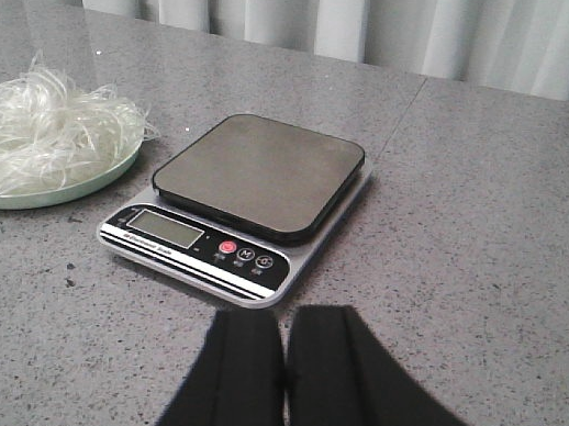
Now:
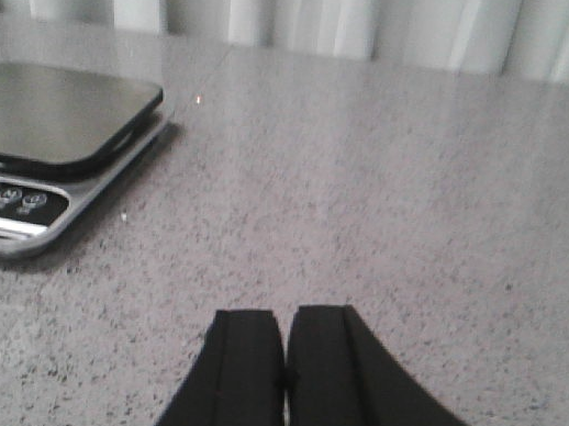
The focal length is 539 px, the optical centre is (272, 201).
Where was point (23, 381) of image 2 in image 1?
hidden
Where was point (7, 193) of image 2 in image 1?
[244, 253]
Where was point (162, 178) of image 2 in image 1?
[357, 238]
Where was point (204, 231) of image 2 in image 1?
[395, 302]
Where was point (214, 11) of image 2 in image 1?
[411, 42]
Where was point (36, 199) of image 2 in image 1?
[265, 261]
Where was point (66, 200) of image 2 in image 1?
[287, 264]
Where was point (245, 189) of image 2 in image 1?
[433, 259]
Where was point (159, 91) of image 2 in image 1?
[362, 154]
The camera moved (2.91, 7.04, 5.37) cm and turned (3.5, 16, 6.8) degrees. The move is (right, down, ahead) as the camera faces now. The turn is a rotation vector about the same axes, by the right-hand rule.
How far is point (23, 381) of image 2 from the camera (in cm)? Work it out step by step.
Same point in image 1: hidden, so can't triangulate
Depth ≈ 22.2 cm
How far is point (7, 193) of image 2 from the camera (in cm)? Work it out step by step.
Same point in image 1: (244, 253)
Lens distortion: small
Corrected for the turn = (244, 253) rotated by (-3.5, -16, -6.8) degrees = (95, 303)
Shift in y = 303 - 193 = 110 px
Pixels from centre = 303 - 201 = 102 px
Depth = (focal length × move down - pixels from centre × move ahead) / shift = (539 × 7.04 - 102 × 5.37) / 110 = (3794.56 - 547.74) / 110 = 3246.82 / 110 = 29.5 cm
